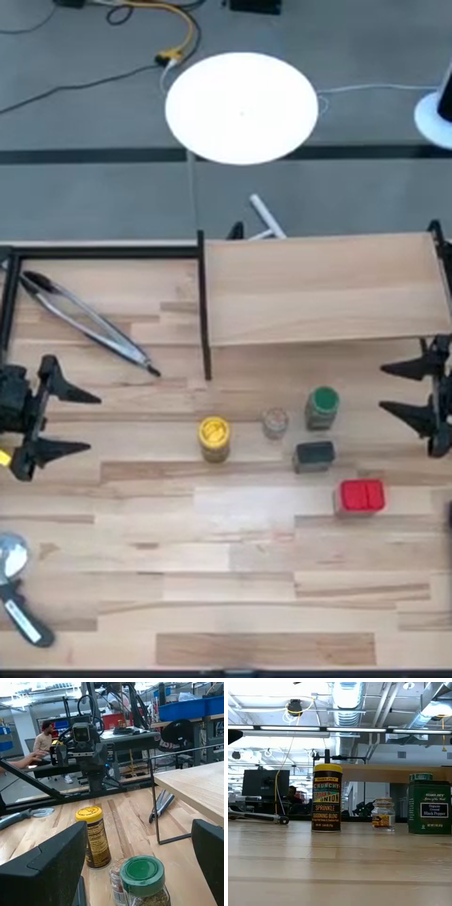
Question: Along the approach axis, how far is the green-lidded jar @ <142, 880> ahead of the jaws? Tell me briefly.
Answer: Roughly 5 cm ahead of the tips.

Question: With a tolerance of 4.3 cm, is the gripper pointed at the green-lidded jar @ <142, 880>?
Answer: No

